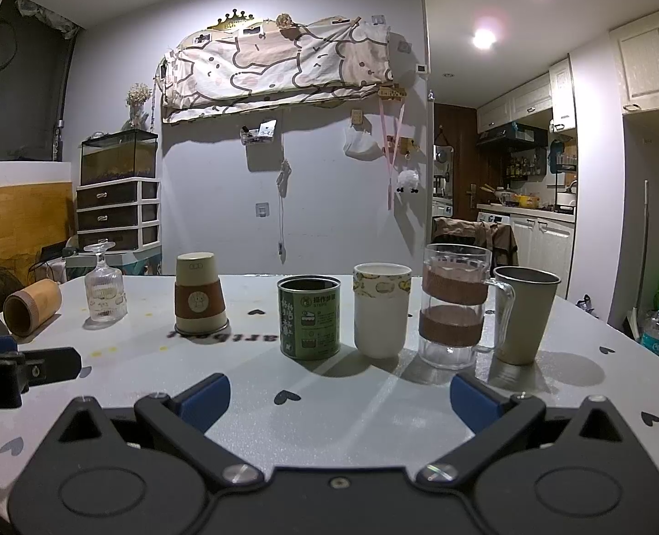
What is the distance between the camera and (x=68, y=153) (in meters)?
1.249

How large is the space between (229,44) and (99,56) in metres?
0.748

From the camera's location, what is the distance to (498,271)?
0.346 metres

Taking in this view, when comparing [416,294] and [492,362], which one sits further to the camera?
[416,294]

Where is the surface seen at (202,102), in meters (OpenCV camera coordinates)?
(-0.510, -0.669, 1.189)

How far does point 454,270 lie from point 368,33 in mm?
1230

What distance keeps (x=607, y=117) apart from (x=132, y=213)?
2246mm

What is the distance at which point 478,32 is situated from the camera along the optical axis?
4.963 ft

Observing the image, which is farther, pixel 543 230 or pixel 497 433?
pixel 543 230

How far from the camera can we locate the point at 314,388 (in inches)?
12.27

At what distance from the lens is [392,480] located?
0.052 m

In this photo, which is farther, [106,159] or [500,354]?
[106,159]

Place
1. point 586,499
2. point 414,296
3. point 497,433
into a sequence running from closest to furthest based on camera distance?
point 586,499 < point 497,433 < point 414,296

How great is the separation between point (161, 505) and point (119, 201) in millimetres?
1346

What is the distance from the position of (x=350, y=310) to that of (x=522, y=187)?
10.463ft

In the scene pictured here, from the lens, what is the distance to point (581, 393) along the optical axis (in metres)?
0.259

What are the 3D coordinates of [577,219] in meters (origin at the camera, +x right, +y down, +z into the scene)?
(1.437, -0.308, 1.595)

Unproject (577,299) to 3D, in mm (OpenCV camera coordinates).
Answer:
(1427, 162, 1579)

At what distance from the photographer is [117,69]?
3.876 ft

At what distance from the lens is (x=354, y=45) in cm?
113.7

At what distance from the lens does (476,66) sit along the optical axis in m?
2.003

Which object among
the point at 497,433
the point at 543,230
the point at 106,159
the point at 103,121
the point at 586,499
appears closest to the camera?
the point at 586,499

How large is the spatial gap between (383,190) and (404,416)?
1.120 meters
